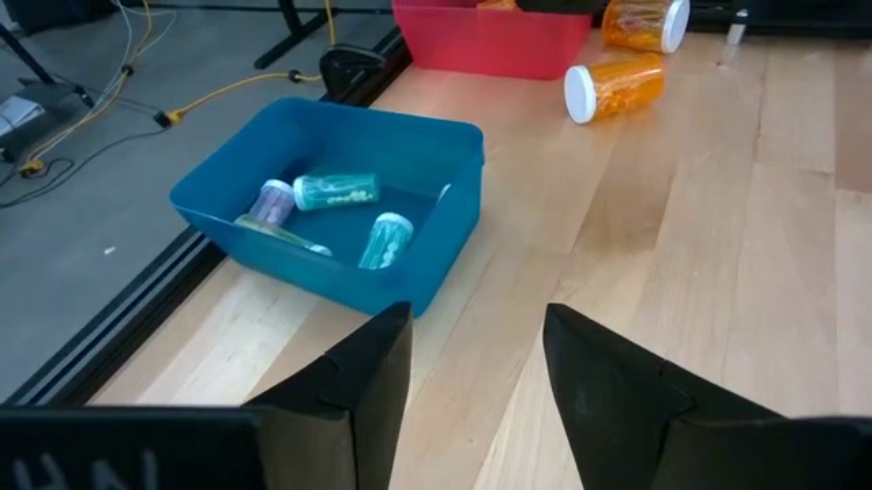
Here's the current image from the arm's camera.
Q: Check whether the width of the orange bottle seen at 613,87 is under 6 cm. Reply YES or NO.
A: YES
Q: I'd like the real length of the orange bottle seen at 613,87, please. Give it in cm.
A: About 7.8 cm
Q: Along whichever side is longest, how long is the blue bin seen at 307,136? Give it in cm.
A: About 20.2 cm
Q: Quick one: depth of the red bin seen at 504,42? Give it in cm.
A: About 40.9 cm
